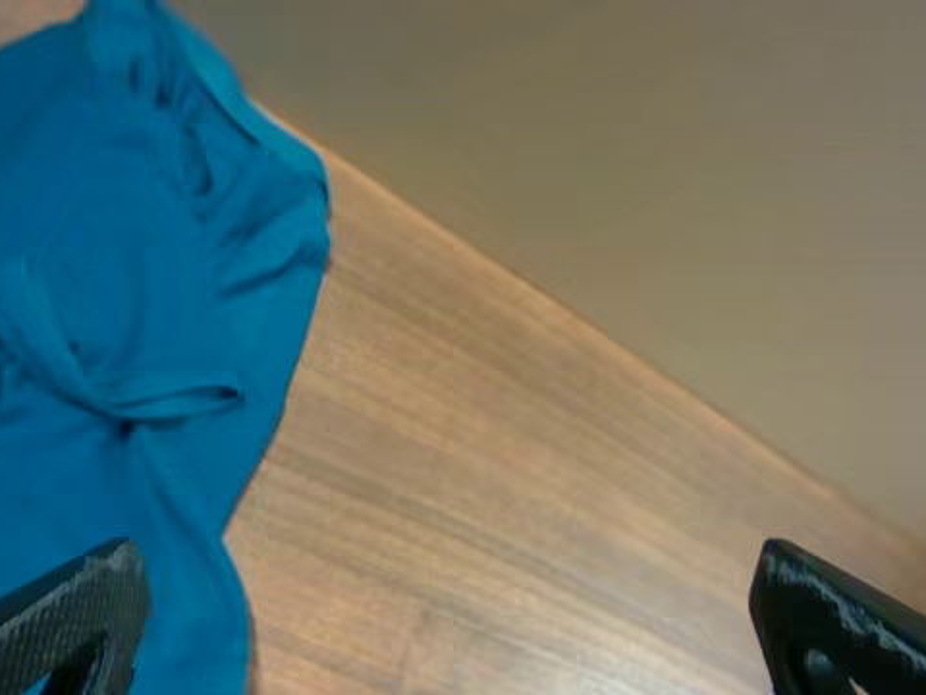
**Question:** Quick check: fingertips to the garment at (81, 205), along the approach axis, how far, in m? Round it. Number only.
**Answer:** 0.28

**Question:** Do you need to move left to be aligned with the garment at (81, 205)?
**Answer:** Yes.

